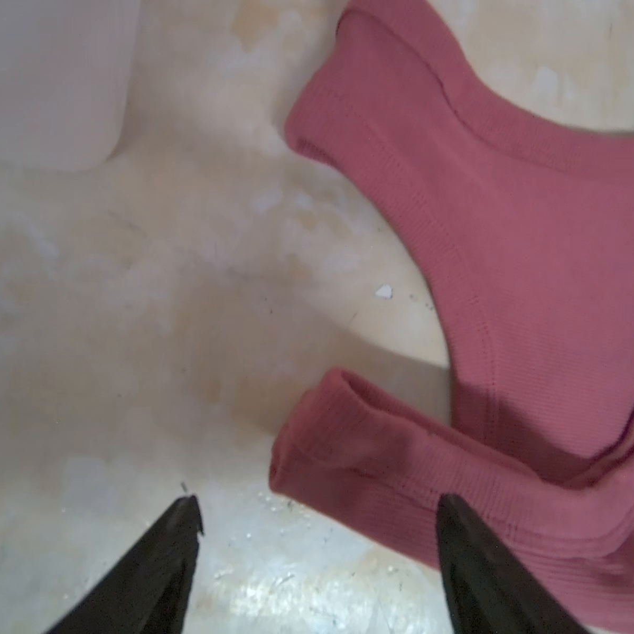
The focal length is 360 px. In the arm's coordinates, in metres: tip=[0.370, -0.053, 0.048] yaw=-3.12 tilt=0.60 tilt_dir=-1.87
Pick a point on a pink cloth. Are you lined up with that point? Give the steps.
Pink cloth: pixel (618, 260)
Going straight down, the gripper lands at: (296, 484)
Error right in the image ≈ 0.155 m
Error up in the image ≈ 0.081 m
Image right, in the arm's axes = (cos(yaw), sin(yaw)) = (cos(-3.12), sin(-3.12)) = (-1.000, -0.022)
Image up, in the arm's axes = (-sin(yaw), cos(yaw)) = (0.022, -1.000)
Move = error right × image right + error up × image up = 0.155 × (-1.000, -0.022) + 0.081 × (0.022, -1.000) = (-0.153, -0.084) m
New position = tip + move = (0.370, -0.053) + (-0.153, -0.084) = (0.217, -0.137) m
Distance to move = √((-0.153)² + (-0.084)²) = 0.175 m
Lined up (within 0.02 m)? 0.175 ≥ 0.02, so no
